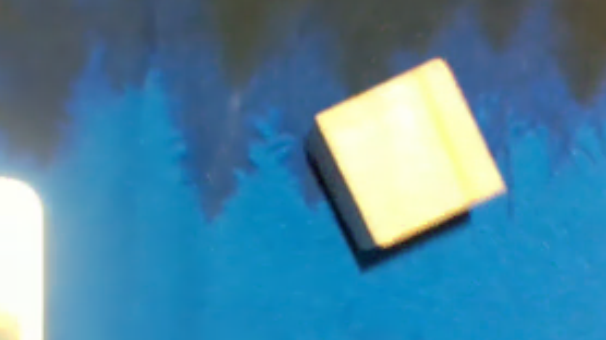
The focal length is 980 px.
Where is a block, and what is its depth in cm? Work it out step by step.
Position in the image: (397, 149)
Edges: (369, 91), (436, 226)
Size in pixels = √((436 - 369)² + (226 - 91)²) = 151 px
True size ≈ 3.1 cm
Depth = focal length × true size / size in pixels = 980 × 3.1 / 151 = 20.1 cm
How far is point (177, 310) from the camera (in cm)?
23.0
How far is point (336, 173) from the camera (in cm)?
21.1
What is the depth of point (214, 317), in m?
0.231
